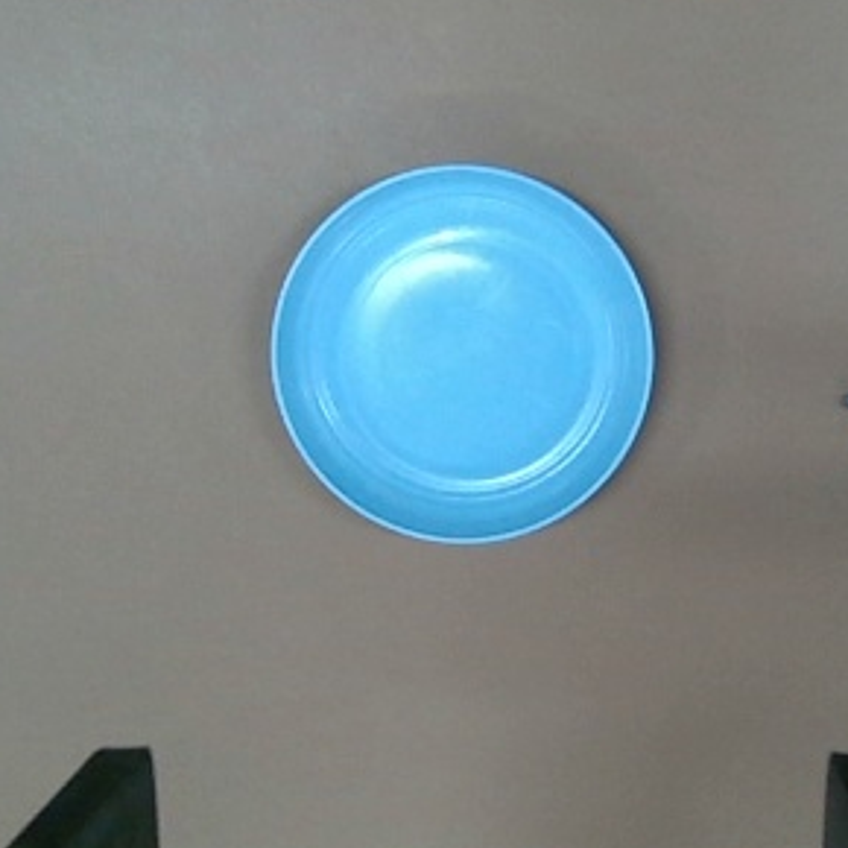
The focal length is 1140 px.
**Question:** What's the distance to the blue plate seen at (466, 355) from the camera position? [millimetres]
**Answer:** 612 mm

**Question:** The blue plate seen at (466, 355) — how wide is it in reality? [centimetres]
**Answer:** 19.9 cm

